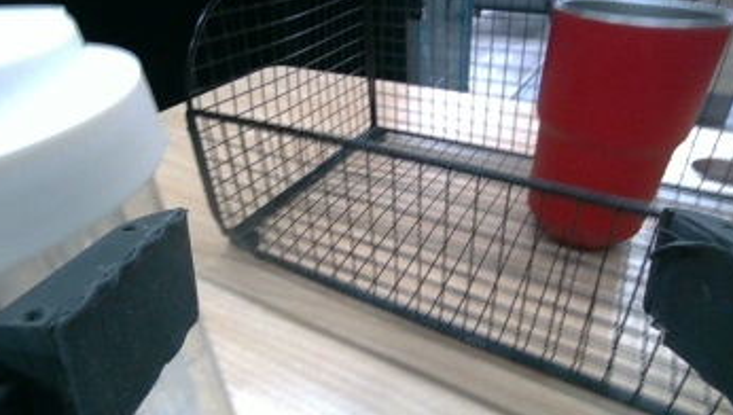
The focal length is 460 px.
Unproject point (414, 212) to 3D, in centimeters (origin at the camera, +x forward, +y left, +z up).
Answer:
(33.3, -3.5, -0.4)

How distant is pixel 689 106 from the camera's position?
8.71 inches

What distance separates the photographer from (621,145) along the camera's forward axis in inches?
9.05

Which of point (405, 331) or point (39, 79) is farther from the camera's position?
point (405, 331)

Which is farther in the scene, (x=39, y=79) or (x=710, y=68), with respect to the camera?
(x=710, y=68)

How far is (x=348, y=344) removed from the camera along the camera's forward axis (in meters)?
0.236

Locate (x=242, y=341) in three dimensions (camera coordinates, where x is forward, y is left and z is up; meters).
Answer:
(0.241, 0.064, -0.069)

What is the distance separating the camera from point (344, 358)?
0.229 meters

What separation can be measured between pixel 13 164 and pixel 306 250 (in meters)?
0.227

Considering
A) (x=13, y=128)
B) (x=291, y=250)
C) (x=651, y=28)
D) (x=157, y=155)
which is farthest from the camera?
(x=291, y=250)

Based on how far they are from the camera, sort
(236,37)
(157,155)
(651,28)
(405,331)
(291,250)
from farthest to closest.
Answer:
(236,37) → (291,250) → (405,331) → (651,28) → (157,155)

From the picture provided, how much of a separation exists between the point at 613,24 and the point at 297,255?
21.5 cm

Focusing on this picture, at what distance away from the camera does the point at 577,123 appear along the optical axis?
0.775 feet

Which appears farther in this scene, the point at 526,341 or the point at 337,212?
the point at 337,212

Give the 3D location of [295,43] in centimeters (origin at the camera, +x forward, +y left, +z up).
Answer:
(148.8, 22.9, 53.4)

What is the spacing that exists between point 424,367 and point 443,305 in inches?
1.43

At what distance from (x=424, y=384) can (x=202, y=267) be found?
0.520 ft

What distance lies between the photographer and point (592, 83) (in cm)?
22.2

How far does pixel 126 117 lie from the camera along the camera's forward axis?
0.093 m

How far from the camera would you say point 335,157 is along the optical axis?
0.404 metres

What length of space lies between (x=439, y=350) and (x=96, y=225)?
181 millimetres

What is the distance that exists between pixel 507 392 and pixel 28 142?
0.661ft

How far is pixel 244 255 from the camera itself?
0.989 feet
